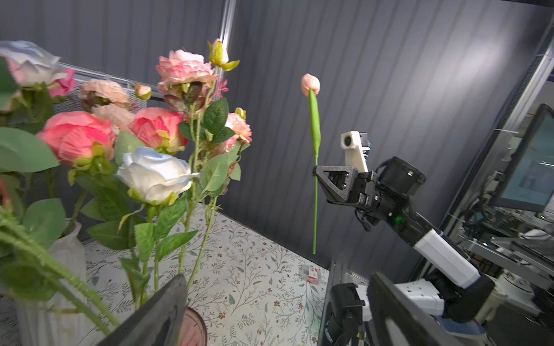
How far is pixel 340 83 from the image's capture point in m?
0.704

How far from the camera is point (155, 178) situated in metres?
0.203

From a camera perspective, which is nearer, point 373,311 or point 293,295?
point 373,311

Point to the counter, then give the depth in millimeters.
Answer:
(254,270), 678 millimeters

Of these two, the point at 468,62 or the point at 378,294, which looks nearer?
the point at 378,294

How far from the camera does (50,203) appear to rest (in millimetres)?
158

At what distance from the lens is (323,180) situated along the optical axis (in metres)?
0.357

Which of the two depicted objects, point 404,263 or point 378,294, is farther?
point 404,263

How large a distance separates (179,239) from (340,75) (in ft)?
2.308

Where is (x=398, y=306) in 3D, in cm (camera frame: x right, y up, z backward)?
(4.5, -4.6, -7.2)

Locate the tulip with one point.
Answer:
(314,132)

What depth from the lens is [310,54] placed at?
0.724 m

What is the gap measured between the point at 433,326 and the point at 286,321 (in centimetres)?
59.2

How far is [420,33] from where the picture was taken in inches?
23.57

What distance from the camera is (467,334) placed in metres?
0.646

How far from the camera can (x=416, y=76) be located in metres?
0.621

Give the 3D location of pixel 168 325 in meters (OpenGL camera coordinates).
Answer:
(-0.045, -0.059, -0.080)

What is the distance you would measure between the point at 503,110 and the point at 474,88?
0.096 metres

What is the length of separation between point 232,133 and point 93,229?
0.199 meters
